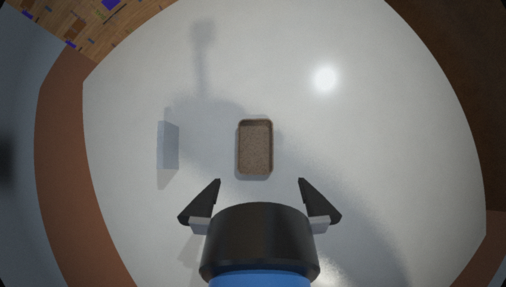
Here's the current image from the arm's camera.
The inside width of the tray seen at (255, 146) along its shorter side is 3.9 cm.
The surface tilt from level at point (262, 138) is 0 deg.
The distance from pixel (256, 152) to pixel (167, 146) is 10.9 cm.
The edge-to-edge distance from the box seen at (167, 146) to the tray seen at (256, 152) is 8.2 cm.
